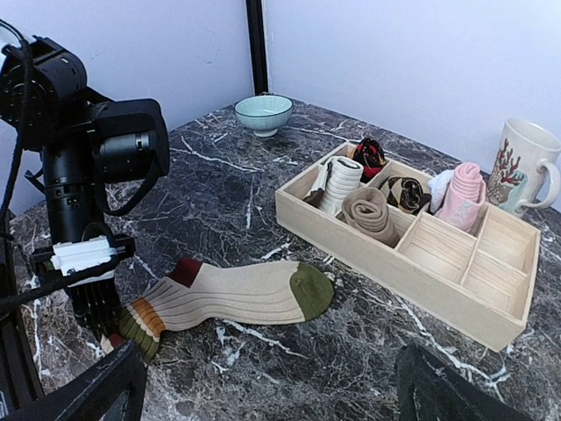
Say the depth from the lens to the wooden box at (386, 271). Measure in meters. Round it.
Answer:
Approximately 0.29 m.
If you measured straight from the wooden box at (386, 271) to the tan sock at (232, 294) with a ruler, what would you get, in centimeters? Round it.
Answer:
Approximately 16 cm.
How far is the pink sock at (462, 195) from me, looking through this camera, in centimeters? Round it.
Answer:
Approximately 27 cm.
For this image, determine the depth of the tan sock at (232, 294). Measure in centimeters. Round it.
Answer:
Approximately 31 cm.
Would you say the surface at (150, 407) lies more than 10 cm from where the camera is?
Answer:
Yes.
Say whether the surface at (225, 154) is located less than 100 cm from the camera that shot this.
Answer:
Yes.
